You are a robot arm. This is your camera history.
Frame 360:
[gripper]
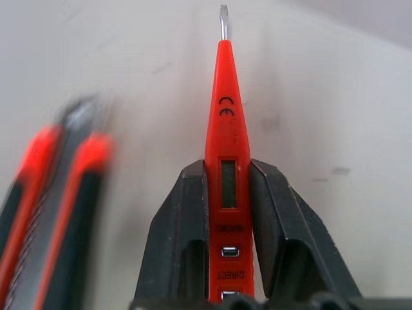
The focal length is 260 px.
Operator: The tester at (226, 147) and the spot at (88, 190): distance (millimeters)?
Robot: 55
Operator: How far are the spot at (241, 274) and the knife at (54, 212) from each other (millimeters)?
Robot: 71
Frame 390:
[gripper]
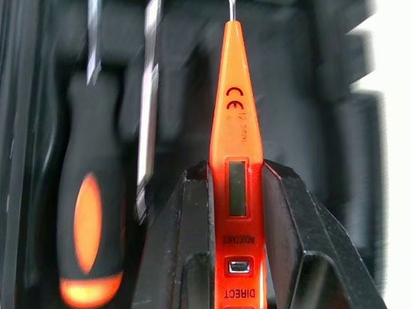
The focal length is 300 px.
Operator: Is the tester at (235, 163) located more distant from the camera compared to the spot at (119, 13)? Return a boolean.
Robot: False
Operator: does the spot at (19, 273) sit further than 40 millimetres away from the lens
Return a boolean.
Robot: True
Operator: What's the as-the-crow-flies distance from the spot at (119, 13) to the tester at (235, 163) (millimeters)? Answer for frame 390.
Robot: 79
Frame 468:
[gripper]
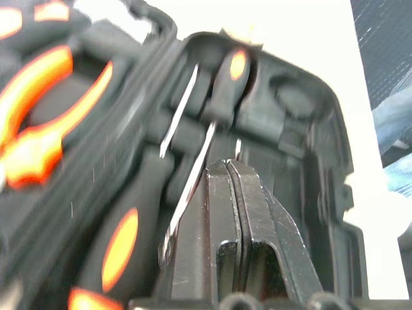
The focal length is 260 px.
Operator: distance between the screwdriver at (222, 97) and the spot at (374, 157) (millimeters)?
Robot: 158
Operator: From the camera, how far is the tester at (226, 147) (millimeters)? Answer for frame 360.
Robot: 88
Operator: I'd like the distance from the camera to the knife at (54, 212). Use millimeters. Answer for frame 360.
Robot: 95
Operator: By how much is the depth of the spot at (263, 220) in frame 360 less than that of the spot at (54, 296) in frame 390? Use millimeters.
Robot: 29
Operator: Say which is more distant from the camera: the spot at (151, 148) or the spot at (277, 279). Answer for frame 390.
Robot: spot at (151, 148)
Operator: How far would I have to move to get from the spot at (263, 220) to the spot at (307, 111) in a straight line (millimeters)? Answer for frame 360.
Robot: 72
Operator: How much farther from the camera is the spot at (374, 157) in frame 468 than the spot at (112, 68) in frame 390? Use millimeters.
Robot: 115
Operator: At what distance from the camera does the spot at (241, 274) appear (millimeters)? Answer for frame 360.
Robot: 82
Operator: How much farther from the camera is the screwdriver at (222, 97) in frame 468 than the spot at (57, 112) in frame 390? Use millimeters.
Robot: 70
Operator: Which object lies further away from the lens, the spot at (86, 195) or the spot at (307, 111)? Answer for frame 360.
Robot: spot at (307, 111)
